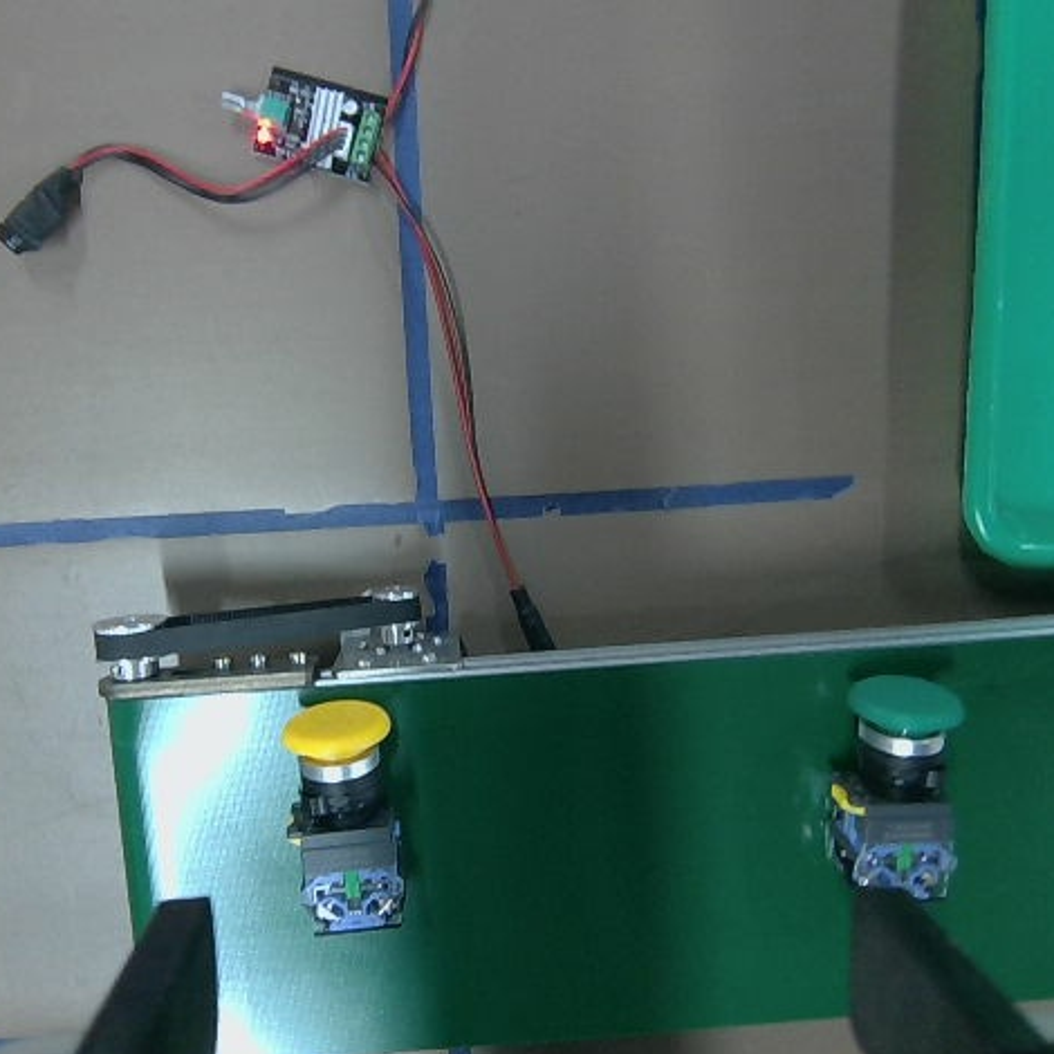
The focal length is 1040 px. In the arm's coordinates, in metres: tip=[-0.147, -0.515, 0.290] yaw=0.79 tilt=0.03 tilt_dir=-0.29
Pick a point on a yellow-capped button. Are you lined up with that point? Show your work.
Yellow-capped button: pixel (339, 729)
Going straight down, the gripper lands at: (460, 580)
Offset right in the image: about -0.047 m
Offset up in the image: about -0.039 m
Image right, in the arm's axes = (cos(yaw), sin(yaw)) = (cos(0.79), sin(0.79)) = (0.704, 0.710)
Image up, in the arm's axes = (-sin(yaw), cos(yaw)) = (-0.710, 0.704)
Move = offset right * image right + offset up * image up = -0.047 * (0.704, 0.710) + (-0.039) * (-0.710, 0.704) = (-0.005, -0.061) m
New position = tip + move = (-0.147, -0.515) + (-0.005, -0.061) = (-0.152, -0.576) m
Distance to move = sqrt((-0.005)^2 + (-0.061)^2) = 0.061 m
Lined up (within 0.02 m)? 0.061 >= 0.02, so no
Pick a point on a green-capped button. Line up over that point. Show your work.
Green-capped button: pixel (913, 707)
Going straight down, the gripper lands at: (460, 580)
Offset right in the image: about 0.160 m
Offset up in the image: about -0.033 m
Image right, in the arm's axes = (cos(yaw), sin(yaw)) = (cos(0.79), sin(0.79)) = (0.704, 0.710)
Image up, in the arm's axes = (-sin(yaw), cos(yaw)) = (-0.710, 0.704)
Move = offset right * image right + offset up * image up = 0.160 * (0.704, 0.710) + (-0.033) * (-0.710, 0.704) = (0.136, 0.090) m
New position = tip + move = (-0.147, -0.515) + (0.136, 0.090) = (-0.011, -0.425) m
Distance to move = sqrt(0.136^2 + 0.090^2) = 0.163 m
Already lined up (within 0.02 m)? 0.163 >= 0.02, so no
